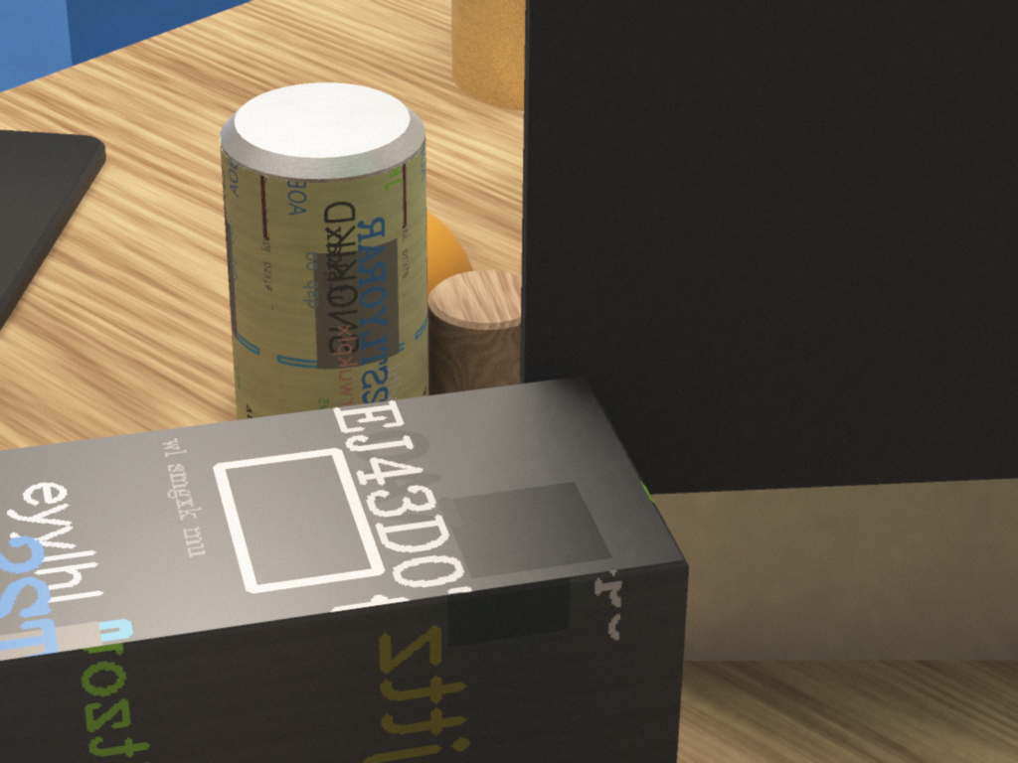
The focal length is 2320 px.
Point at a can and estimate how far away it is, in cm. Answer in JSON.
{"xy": [325, 249], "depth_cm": 58.6}
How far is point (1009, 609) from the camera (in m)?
0.614
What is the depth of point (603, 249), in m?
0.430
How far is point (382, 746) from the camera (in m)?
0.389
